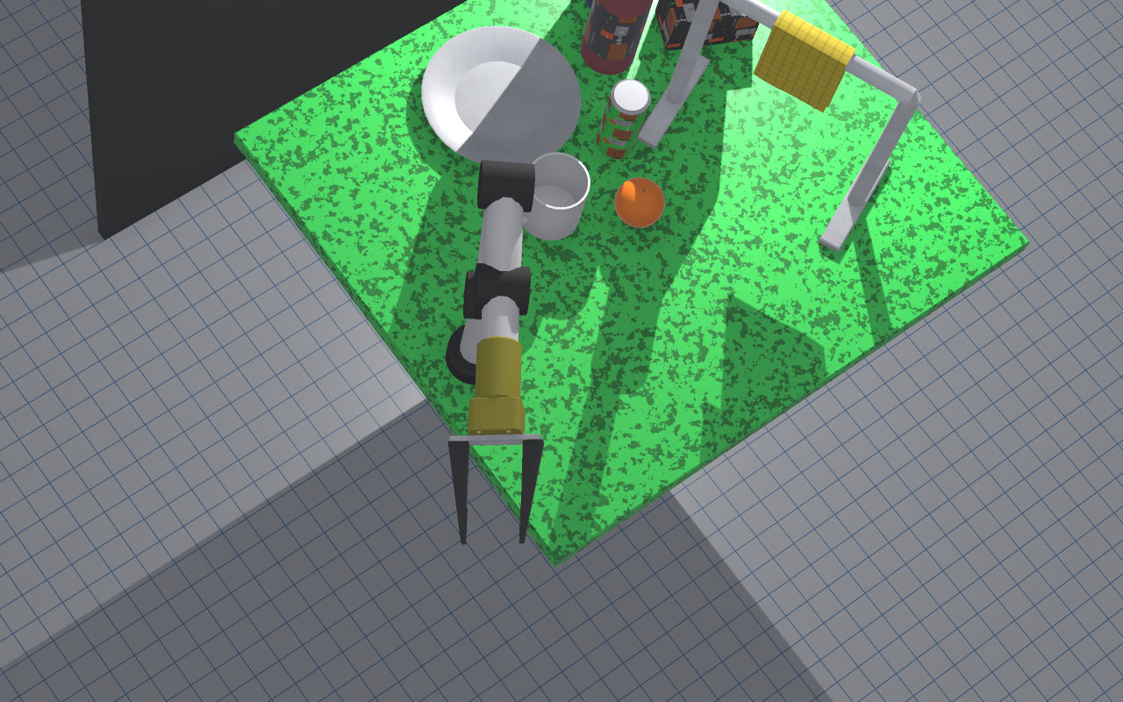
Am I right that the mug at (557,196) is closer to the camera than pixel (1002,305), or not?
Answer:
yes
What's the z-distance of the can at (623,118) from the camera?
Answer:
3.21 meters
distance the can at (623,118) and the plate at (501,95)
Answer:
0.20 meters
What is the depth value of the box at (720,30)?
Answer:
3.38 meters
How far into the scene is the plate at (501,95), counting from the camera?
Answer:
3.33 meters
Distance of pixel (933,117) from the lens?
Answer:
4.50 meters
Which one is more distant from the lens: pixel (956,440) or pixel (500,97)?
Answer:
pixel (956,440)
